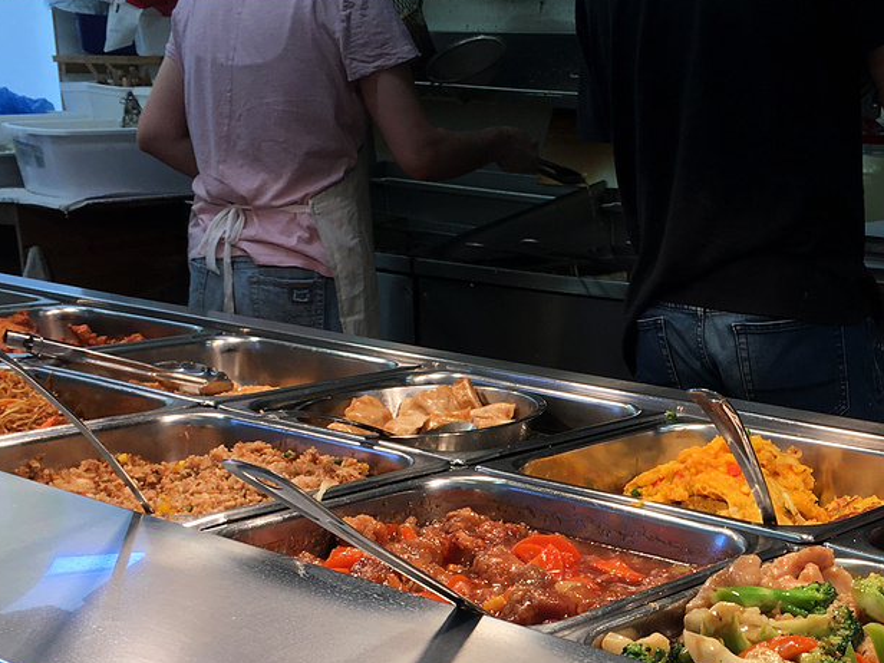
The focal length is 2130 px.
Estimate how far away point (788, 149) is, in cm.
235.0
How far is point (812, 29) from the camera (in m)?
2.303
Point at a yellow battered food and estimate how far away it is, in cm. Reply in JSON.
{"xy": [731, 490], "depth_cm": 196.4}
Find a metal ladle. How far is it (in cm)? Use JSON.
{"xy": [343, 531], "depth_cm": 146.9}
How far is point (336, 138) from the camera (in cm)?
292.6
